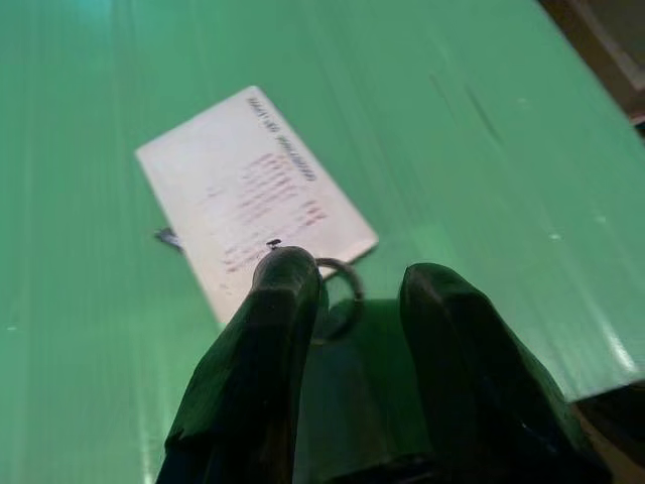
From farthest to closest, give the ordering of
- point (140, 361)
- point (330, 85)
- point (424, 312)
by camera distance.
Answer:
point (330, 85) > point (140, 361) > point (424, 312)

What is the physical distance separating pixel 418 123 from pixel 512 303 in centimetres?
7.2

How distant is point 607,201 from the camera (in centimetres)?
13.2

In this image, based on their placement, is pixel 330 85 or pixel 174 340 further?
pixel 330 85

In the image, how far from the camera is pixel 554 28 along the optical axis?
0.517ft

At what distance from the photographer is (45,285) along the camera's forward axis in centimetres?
14.5

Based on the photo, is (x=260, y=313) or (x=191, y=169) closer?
(x=260, y=313)

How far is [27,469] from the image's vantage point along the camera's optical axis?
12.2 cm

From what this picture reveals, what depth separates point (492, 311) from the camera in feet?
0.24

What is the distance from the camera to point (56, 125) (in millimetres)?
174

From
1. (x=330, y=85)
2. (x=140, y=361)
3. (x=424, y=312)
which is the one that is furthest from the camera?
(x=330, y=85)

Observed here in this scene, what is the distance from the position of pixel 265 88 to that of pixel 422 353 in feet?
0.42

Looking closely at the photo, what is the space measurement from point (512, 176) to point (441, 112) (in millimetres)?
36

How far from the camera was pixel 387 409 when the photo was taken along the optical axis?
0.356 ft

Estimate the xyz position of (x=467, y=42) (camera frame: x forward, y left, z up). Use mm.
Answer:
(162, -56, 80)

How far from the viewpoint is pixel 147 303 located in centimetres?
13.8

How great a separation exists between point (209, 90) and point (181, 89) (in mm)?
12

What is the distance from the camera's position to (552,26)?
15.8 cm

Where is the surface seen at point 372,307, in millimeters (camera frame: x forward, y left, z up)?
(121, -14, -19)

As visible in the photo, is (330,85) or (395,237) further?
(330,85)

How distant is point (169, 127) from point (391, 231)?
0.10m

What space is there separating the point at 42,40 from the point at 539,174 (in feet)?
0.75

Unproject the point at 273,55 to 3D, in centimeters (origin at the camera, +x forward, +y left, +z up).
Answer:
(17.5, 2.2, 8.1)
